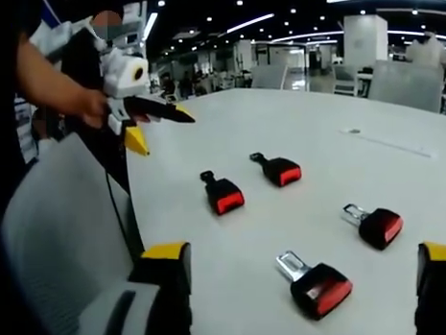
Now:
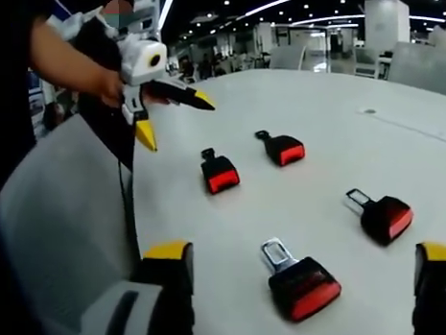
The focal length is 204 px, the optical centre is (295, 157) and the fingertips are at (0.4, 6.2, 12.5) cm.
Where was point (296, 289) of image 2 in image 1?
[316, 290]
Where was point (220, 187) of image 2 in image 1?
[226, 208]
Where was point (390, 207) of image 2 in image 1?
[384, 217]
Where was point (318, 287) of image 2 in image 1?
[334, 287]
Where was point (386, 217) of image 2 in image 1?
[381, 225]
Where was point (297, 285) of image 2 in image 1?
[316, 287]
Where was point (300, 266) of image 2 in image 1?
[316, 271]
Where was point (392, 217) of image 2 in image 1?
[386, 225]
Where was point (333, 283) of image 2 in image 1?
[346, 282]
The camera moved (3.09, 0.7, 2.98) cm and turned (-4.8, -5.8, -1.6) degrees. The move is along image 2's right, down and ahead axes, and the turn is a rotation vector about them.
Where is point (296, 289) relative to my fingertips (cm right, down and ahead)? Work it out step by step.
Same point in image 1: (316, 290)
Lens distortion: too large to triangulate
Depth ≈ 13.1 cm
Right of the camera ≈ 0.1 cm
Down from the camera ≈ 10.0 cm
Offset = (right, down, depth) - fingertips = (0.1, 10.0, 13.1) - (0.4, 6.2, 12.5) = (-0.3, 3.8, 0.6) cm
Between the fingers? no
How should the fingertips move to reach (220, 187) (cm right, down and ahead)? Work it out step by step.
Same point in image 1: (226, 208)
Lens distortion: small
With the camera's turn undone = (226, 208) rotated by (4.8, 5.8, 1.6) degrees = (248, 187)
Disparity in x = 248 - 220 = 28 px
Pixels from centre = 248 - 295 = -47 px
Depth = (focal length * move right - pixels from centre * move ahead) / disparity = (204 * 3.09 - (-47) * 2.98) / 28 = (630.36 - (-140.06)) / 28 = 770.42 / 28 = 27.5 cm
Right of the camera ≈ -10.7 cm
Down from the camera ≈ 4.3 cm
Offset = (right, down, depth) - fingertips = (-10.7, 4.3, 27.5) - (0.4, 6.2, 12.5) = (-11.1, -1.9, 15.0) cm
Between the fingers? no
